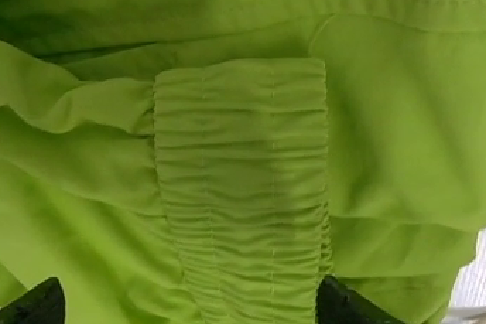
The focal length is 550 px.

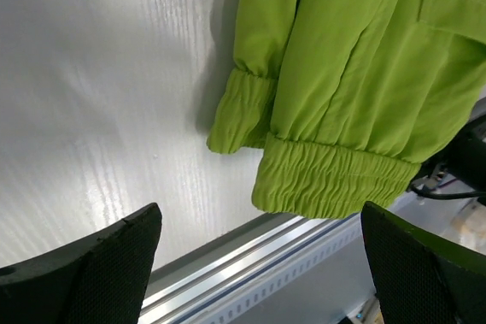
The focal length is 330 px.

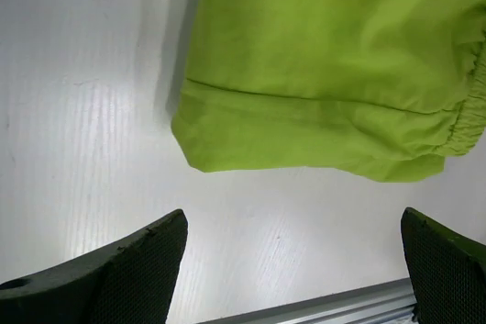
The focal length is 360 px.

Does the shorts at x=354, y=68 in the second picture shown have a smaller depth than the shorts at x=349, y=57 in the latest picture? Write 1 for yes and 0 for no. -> 1
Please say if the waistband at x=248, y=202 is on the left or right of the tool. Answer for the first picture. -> right
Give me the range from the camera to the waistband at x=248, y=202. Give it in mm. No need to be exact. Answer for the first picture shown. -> 162
